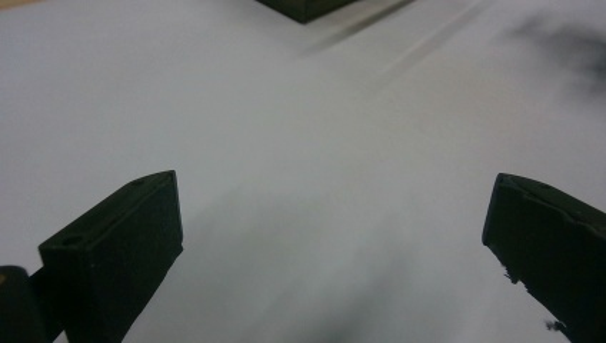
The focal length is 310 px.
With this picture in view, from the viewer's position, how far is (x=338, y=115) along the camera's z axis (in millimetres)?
226

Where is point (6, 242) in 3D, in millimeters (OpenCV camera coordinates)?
(-141, 33, 146)

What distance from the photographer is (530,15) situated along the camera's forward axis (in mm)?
372

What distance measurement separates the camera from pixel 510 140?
8.86 inches

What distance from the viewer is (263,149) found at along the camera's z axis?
19.8 centimetres

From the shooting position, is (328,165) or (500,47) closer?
(328,165)

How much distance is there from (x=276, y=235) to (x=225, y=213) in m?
0.030

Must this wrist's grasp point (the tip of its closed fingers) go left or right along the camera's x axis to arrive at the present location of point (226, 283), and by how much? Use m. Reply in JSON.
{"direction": "left", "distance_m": 0.045}

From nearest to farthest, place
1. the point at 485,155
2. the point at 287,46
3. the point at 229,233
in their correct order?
1. the point at 229,233
2. the point at 485,155
3. the point at 287,46

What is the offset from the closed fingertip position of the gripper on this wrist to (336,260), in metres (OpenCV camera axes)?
(0.007, 0.037, 0.043)

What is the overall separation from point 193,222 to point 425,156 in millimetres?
151

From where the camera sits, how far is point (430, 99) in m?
0.247

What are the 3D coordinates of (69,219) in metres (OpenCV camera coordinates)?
(-0.117, 0.024, 0.154)

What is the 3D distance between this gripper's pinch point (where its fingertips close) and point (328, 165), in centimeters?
8.2

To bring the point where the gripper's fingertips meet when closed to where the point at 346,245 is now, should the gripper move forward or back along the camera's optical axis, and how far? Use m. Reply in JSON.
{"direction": "forward", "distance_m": 0.048}

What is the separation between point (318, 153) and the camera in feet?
0.655

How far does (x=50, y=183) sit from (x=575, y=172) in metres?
0.327

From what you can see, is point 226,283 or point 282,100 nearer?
point 226,283

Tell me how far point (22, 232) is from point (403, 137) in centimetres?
22.4

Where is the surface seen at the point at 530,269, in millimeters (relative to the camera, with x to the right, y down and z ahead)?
(55, 24, 75)

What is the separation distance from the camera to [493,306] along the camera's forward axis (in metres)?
0.149

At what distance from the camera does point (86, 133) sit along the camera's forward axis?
19.2 cm

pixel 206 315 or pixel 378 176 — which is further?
pixel 378 176

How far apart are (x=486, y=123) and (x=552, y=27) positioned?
0.750ft

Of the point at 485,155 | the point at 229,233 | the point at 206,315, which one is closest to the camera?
the point at 206,315

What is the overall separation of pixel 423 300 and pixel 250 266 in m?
0.084

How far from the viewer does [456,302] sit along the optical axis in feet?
0.488
